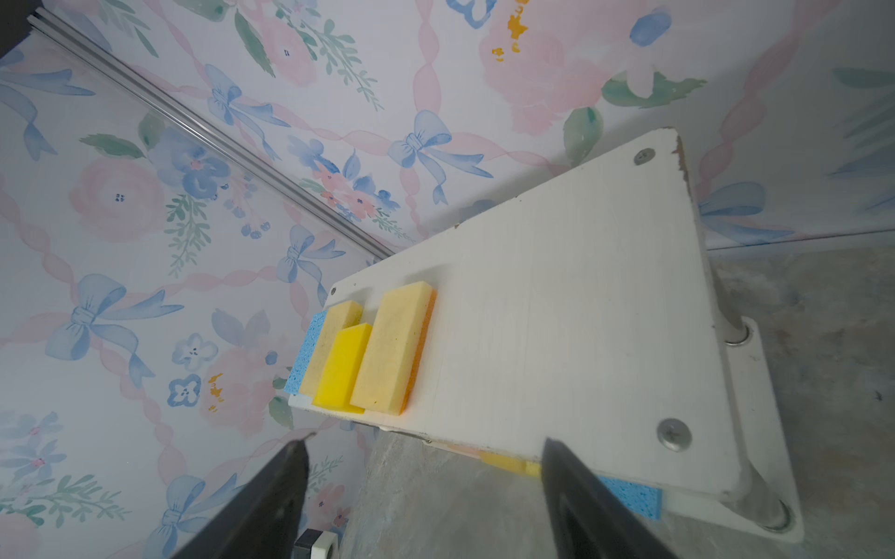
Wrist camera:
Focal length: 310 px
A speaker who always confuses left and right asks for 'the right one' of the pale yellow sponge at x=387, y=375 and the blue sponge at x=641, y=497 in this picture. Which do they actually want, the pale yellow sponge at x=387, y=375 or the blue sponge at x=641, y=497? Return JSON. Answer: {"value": "the pale yellow sponge"}
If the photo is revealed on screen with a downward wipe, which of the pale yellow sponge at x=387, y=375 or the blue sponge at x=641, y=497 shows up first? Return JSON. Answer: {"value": "the pale yellow sponge"}
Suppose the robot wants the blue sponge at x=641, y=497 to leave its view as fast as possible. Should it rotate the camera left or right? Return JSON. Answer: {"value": "left"}
